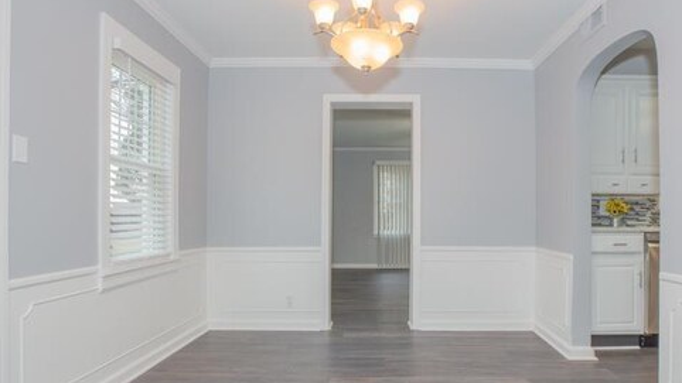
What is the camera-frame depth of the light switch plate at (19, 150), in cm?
206.1
